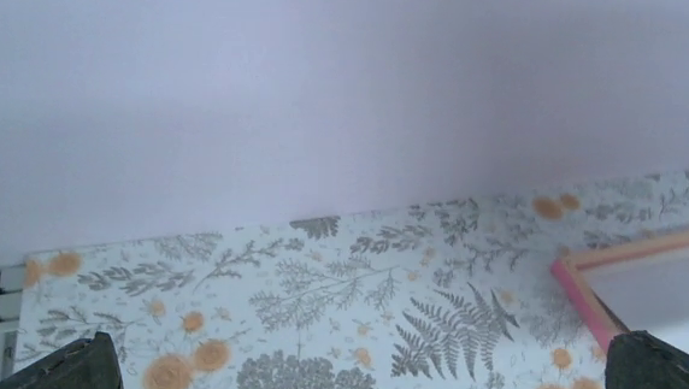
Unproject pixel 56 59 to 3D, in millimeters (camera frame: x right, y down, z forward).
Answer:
(-203, -95, 362)

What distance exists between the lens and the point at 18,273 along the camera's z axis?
510mm

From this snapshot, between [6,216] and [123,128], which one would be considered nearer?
[123,128]

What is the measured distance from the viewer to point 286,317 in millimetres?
519

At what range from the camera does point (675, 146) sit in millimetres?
722

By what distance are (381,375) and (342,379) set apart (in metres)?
0.04

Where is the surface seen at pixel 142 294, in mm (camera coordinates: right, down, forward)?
(-195, 96, 509)

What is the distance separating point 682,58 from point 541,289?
0.30 meters

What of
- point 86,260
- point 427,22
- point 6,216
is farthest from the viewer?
point 86,260

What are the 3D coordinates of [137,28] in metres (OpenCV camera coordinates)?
(-0.145, -0.116, 0.360)

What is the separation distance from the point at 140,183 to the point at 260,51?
0.591 ft

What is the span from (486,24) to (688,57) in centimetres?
28.8

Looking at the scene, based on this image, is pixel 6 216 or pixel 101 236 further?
pixel 101 236

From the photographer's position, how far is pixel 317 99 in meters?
0.46

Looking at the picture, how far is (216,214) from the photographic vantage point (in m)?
0.55

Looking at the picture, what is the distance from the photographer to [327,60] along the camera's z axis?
431 mm

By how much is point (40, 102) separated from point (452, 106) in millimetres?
363

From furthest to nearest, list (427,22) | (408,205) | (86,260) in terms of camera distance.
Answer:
(408,205) > (86,260) > (427,22)

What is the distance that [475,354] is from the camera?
528mm

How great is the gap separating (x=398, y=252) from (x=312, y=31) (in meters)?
0.28

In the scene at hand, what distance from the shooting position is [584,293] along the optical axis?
58.5 centimetres

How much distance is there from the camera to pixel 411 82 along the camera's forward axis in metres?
0.48

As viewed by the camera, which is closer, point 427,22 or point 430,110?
point 427,22
